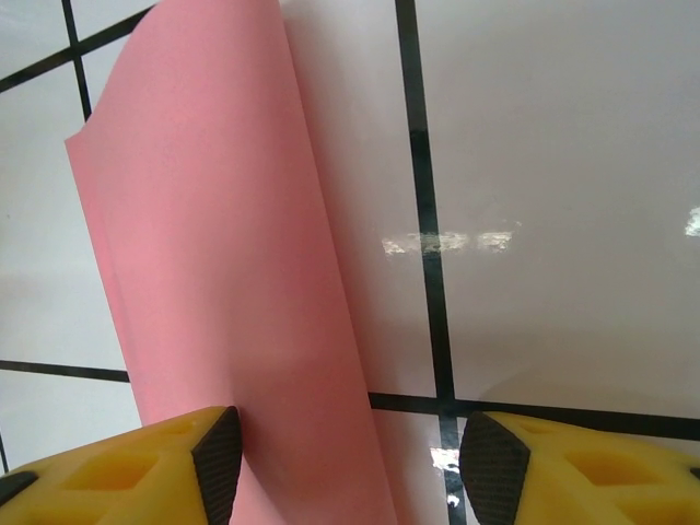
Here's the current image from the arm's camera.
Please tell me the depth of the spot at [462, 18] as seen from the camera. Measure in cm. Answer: ~7.3 centimeters
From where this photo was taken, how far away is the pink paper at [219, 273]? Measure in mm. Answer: ~92 millimeters
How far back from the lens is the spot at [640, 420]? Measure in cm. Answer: ~7.2 centimeters
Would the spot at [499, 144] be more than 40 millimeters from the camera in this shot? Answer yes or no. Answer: yes
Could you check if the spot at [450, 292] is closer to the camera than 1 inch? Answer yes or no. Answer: no
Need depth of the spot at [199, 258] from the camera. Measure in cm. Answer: ~9.5 centimeters
